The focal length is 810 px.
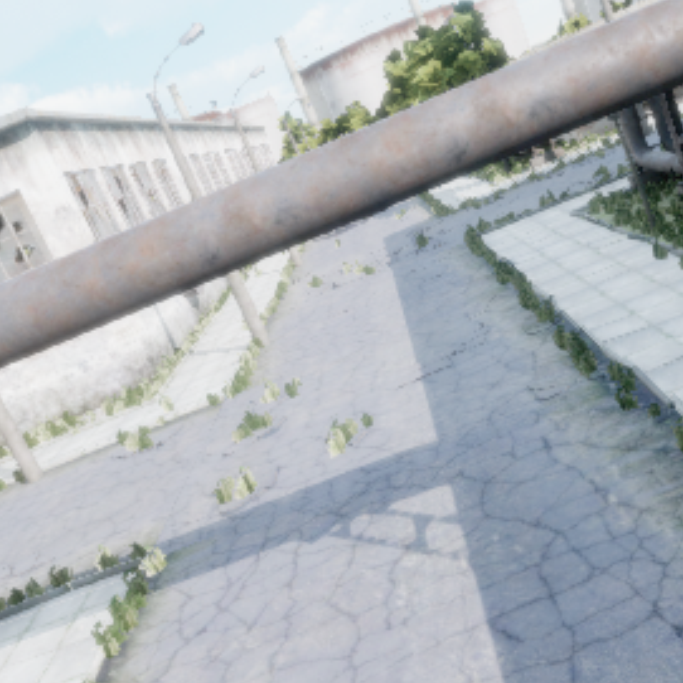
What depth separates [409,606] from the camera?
9773 millimetres

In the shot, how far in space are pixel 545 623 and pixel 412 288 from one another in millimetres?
18906

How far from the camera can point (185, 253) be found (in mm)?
5689

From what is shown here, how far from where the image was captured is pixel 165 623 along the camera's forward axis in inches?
466

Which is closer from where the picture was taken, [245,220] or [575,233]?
[245,220]

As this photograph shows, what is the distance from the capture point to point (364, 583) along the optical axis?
420 inches

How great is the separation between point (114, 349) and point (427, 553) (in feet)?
66.4

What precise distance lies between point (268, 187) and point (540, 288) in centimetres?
1593

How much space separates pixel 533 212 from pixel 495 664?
958 inches

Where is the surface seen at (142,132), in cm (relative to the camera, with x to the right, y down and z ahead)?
(-1007, -1059, 4075)

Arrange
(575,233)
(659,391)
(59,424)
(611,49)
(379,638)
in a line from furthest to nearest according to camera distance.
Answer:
(59,424)
(575,233)
(659,391)
(379,638)
(611,49)

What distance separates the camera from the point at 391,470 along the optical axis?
45.0 ft

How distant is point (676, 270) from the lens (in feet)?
57.5

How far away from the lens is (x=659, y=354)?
44.9ft

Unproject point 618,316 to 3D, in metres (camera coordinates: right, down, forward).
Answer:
(5.61, -0.51, 16.32)

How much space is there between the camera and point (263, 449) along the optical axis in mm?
17423

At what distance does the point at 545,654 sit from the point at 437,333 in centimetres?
1284

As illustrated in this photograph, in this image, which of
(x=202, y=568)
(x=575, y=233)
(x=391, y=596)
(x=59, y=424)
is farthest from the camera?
(x=59, y=424)

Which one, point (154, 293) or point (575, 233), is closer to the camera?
point (154, 293)

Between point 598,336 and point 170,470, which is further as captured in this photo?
point 170,470

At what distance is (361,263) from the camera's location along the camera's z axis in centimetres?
3578

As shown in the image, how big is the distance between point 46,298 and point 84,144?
27.8 metres

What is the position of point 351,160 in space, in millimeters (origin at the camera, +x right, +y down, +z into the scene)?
(69, -1247, 5533)
